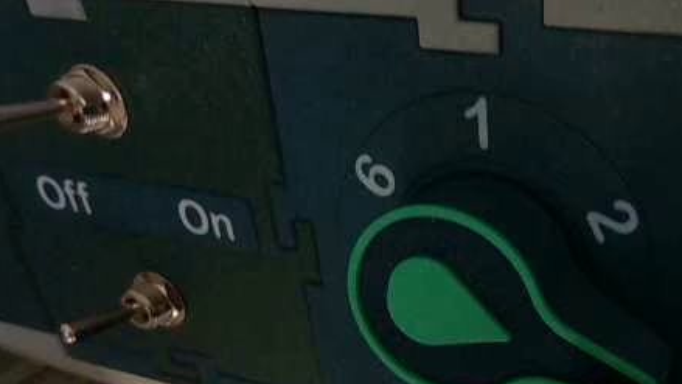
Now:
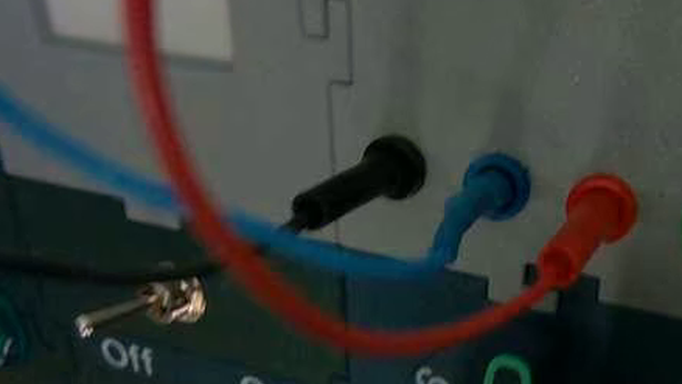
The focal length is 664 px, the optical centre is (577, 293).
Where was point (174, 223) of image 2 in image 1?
[79, 9]
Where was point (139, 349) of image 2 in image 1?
[73, 183]
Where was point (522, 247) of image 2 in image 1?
out of view
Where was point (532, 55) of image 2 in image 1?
out of view
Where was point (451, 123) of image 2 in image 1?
out of view
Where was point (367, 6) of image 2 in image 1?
out of view
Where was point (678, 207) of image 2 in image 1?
out of view
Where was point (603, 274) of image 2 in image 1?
out of view
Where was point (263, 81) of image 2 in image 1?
out of view
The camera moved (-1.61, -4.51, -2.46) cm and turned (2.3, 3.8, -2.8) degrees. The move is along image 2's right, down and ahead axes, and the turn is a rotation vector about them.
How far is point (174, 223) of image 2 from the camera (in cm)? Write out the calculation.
In image 1: (79, 9)
Lens distortion: too large to triangulate
Estimated depth ~ 16.6 cm
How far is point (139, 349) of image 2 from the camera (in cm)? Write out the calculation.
In image 1: (73, 183)
Lens distortion: too large to triangulate
Estimated depth ~ 19.0 cm
